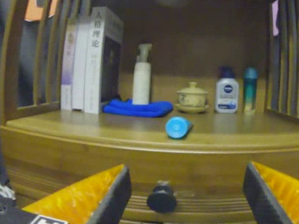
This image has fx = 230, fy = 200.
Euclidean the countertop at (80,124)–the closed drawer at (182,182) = 0.195 meters
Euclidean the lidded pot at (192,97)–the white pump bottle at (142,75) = 0.141 meters
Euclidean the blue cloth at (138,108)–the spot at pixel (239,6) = 0.443 meters
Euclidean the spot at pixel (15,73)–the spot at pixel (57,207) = 0.320 meters
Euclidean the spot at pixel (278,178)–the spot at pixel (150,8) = 0.629 meters
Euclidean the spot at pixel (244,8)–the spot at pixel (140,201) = 0.627 meters
